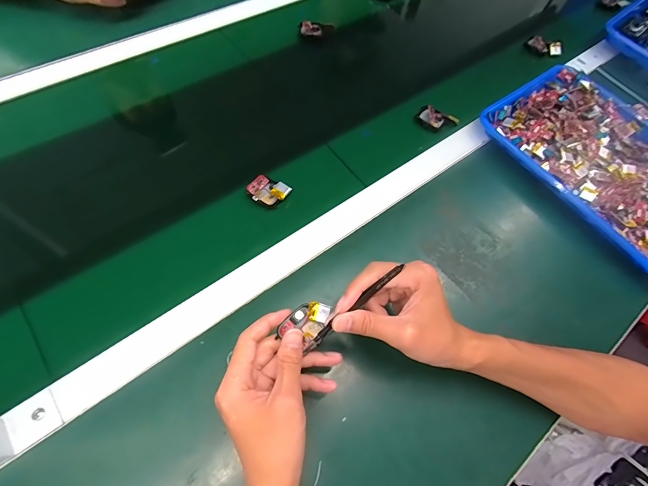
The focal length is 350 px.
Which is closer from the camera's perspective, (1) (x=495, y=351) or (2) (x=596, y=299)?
(1) (x=495, y=351)

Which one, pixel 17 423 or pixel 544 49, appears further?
pixel 544 49

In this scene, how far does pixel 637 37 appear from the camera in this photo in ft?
2.197

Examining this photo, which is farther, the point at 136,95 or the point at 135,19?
the point at 136,95

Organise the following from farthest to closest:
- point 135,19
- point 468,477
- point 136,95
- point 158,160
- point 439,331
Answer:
point 158,160
point 136,95
point 135,19
point 468,477
point 439,331

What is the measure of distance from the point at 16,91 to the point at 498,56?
855 mm

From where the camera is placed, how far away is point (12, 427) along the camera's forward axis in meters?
0.312

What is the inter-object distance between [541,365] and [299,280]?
10.02 inches

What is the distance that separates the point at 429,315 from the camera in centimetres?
30.2

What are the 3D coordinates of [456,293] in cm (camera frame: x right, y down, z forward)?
(16.0, 6.1, 42.0)

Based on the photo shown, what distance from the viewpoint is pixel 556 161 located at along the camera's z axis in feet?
1.608

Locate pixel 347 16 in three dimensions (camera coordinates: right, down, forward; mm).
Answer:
(76, -738, 1132)

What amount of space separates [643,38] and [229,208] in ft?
2.795

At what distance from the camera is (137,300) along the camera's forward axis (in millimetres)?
368

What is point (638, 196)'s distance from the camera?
475 millimetres

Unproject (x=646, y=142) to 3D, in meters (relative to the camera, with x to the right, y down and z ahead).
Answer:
(0.500, -0.155, 0.539)

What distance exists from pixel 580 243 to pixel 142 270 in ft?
1.805

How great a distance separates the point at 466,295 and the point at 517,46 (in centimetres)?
54.5

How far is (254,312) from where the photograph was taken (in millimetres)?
383

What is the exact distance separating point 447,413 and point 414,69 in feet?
4.826

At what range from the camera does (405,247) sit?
1.429 ft

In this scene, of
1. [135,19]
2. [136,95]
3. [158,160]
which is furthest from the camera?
[158,160]

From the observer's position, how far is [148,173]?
49.30 inches
